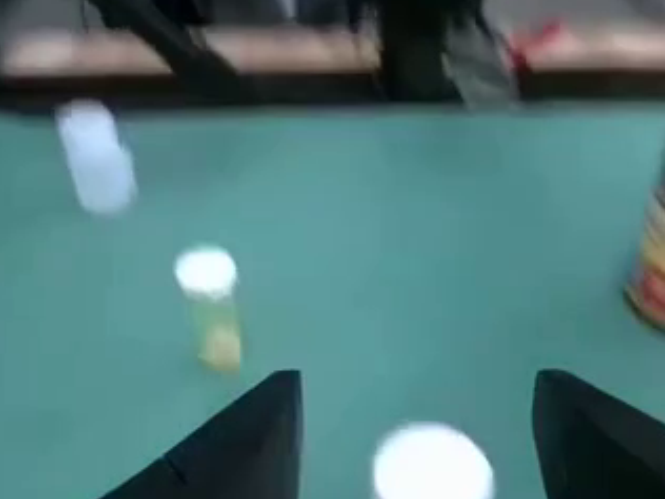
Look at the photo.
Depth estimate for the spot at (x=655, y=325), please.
Roughly 36.4 centimeters from the viewpoint.
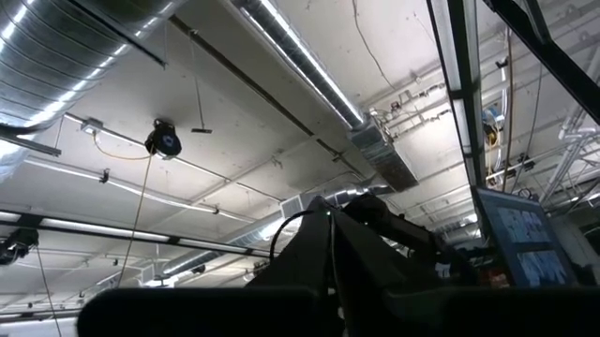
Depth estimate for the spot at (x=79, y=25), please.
Roughly 126.4 centimeters from the viewpoint.
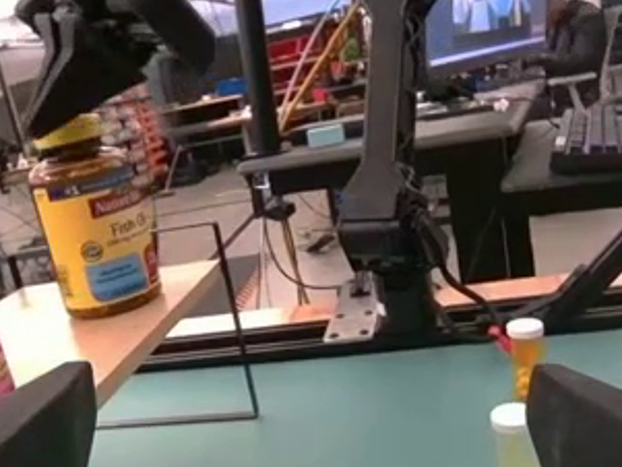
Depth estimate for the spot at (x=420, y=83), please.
Roughly 69.5 centimeters from the viewpoint.
